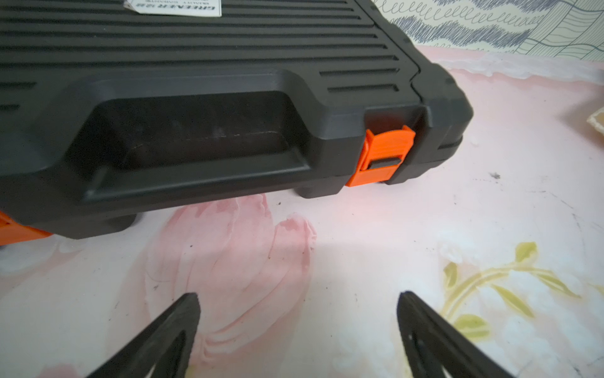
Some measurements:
<question>depth of point [218, 56]
Answer in a sentence.</question>
<answer>I'd estimate 13.7 cm.</answer>
<question>How far do you reckon point [119, 14] is from point [324, 321]? Answer in a sentence.</question>
<answer>I'd say 24.8 cm.</answer>
<question>How far back from the lens is point [188, 113]? Tell me briefly.</question>
<answer>Approximately 12.9 cm.</answer>
